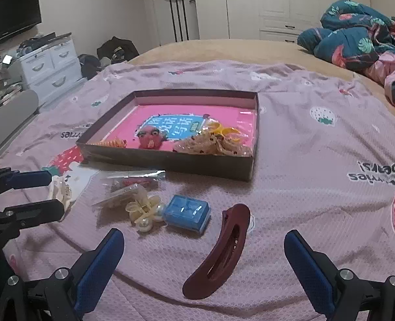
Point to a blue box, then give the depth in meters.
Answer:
(187,211), 0.203 meters

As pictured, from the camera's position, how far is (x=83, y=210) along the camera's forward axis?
0.791ft

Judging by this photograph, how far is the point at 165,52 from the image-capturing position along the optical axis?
1131 millimetres

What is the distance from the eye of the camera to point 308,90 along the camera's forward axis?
468 mm

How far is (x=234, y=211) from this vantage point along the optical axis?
197 mm

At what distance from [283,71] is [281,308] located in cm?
64.5

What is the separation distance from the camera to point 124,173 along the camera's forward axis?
0.268 metres

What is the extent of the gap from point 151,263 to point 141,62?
1.058m

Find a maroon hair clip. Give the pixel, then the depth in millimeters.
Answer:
(222, 252), 169 millimeters

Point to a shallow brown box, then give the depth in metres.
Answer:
(173, 160), 0.271 metres

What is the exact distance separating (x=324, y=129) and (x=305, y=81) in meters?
0.298

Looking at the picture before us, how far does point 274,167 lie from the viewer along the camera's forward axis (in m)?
0.270

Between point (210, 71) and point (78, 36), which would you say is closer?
point (210, 71)

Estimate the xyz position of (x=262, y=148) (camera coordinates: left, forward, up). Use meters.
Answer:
(-0.102, 0.305, 0.020)

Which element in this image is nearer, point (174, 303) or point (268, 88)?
point (174, 303)

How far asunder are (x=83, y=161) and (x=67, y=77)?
1.438m

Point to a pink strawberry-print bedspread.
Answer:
(352, 164)

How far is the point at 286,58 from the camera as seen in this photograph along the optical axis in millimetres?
861

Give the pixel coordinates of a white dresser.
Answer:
[45,63]

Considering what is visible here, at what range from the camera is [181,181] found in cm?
27.1

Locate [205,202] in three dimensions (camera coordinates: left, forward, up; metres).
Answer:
(-0.008, 0.209, -0.045)

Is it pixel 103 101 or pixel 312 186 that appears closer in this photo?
pixel 312 186
